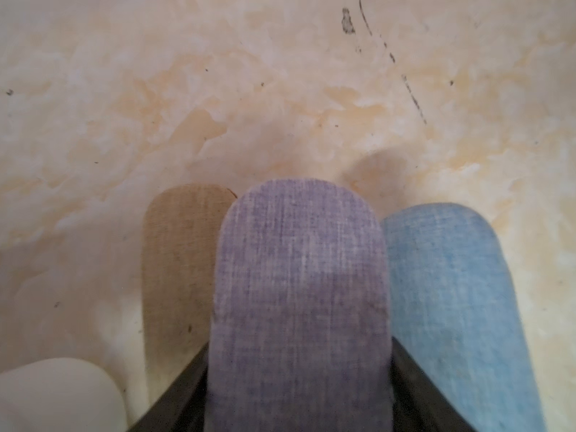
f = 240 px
distance the tan case at 181,261 and the blue case at 446,298
Give it in millimetres. Digits only. -> 133
Would the lavender case at 299,280 be more than 200 millimetres from the camera in this shot? Write 1 for yes and 0 for no. -> 0
What's the depth to the point at 359,143 (millimetres)? Digits only. -> 184
Which is nearer to us in this shot, the blue case at 446,298 or the point at 108,418? -> blue case at 446,298
distance camera the tan case at 181,261
Give it in millimetres. Digits only. -> 136
Which is at less depth: the point at 240,309 or the point at 199,322? -> point at 240,309
From the camera, how far is the point at 344,332 (millimetres)? Digits only. -> 73
